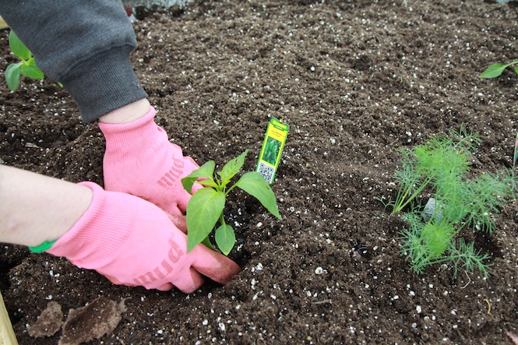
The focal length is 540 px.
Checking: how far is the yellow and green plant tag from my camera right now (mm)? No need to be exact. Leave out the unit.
696
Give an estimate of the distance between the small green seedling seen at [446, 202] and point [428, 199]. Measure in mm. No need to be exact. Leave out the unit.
64
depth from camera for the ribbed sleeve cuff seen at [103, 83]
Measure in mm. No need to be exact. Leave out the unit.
692
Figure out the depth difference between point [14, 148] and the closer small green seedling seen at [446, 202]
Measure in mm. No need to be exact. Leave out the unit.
140
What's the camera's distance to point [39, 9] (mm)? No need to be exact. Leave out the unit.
657
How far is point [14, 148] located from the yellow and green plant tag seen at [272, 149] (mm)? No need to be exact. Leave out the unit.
419
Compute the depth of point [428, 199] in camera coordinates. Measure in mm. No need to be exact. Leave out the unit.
754
